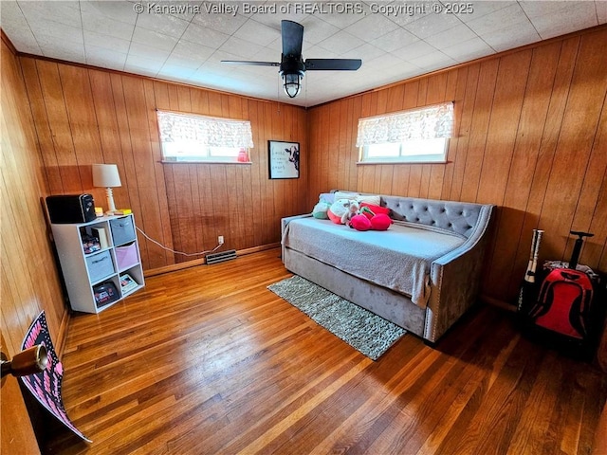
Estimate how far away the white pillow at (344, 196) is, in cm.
364.8
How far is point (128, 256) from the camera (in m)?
2.742
